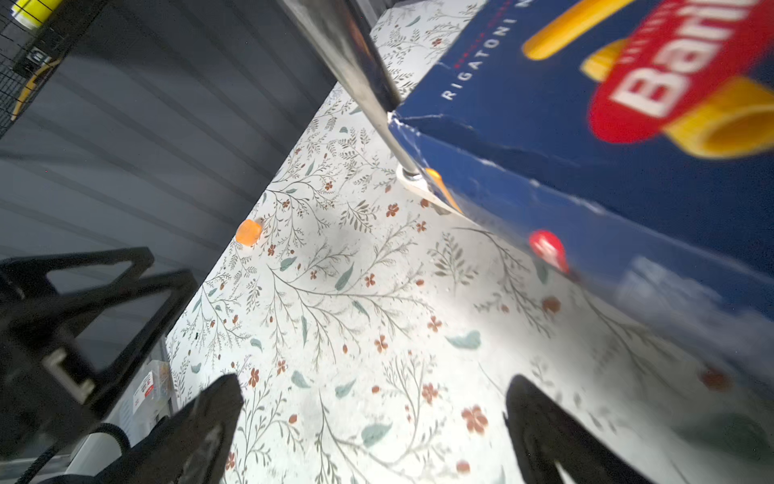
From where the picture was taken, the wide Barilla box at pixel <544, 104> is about 0.11 metres away.
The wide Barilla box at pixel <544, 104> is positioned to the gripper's right.
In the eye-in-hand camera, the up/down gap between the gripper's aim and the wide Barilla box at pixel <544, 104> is 0.08 metres up.
